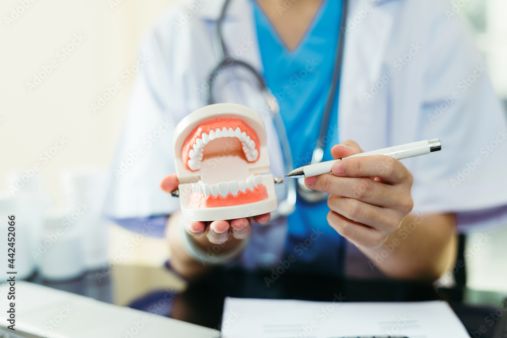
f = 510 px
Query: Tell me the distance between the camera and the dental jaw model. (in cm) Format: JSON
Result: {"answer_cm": 43.7}
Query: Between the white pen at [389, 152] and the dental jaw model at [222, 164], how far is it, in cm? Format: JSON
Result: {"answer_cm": 13.9}
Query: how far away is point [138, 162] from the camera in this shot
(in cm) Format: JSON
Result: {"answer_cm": 60.9}
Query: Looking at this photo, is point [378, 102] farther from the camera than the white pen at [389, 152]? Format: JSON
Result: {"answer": true}
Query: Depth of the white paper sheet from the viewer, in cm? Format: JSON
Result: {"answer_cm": 45.8}
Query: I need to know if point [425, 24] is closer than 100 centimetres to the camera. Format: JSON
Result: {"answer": true}
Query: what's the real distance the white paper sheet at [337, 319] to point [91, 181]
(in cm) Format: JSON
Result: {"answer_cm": 35.8}
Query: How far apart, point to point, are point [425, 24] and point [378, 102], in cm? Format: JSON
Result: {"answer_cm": 10.7}
